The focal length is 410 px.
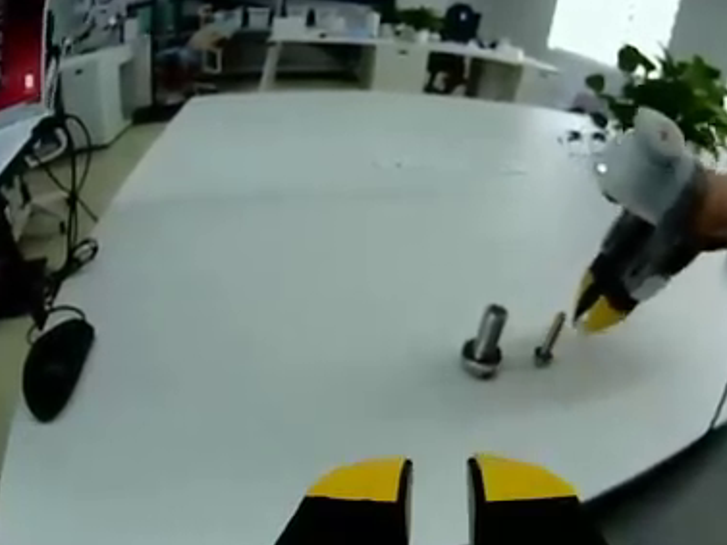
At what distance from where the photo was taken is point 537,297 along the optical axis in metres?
0.43

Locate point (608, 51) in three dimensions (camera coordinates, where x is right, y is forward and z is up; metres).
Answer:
(2.207, 2.923, 2.134)

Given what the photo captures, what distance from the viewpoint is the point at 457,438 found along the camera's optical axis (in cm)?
29.4

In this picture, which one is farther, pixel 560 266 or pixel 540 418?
pixel 560 266

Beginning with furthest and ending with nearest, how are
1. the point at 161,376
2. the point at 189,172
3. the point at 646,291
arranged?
the point at 189,172 > the point at 161,376 > the point at 646,291

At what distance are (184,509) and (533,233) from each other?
0.54 m

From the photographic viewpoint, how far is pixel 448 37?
3.24 meters

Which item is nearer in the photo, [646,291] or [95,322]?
[646,291]

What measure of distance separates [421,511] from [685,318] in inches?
16.93

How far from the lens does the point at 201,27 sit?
3.70 m

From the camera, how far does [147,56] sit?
297.2 centimetres

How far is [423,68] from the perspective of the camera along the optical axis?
2808 millimetres

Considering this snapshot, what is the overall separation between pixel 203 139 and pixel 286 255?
1.561 feet

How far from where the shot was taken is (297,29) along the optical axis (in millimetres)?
2462

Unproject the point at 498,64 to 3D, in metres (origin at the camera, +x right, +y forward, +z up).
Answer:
(1.152, 3.205, 1.897)

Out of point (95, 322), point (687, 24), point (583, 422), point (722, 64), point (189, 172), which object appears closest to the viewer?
point (583, 422)

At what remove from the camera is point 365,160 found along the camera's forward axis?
2.347 feet

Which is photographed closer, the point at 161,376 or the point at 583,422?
the point at 583,422

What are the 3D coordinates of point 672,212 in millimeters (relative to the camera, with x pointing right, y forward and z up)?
(223, 235, 46)

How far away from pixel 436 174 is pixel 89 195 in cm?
236.9

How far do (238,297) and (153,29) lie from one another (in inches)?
145.73

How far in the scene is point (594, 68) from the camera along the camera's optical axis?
10.309ft

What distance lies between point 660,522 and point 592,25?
4317 mm
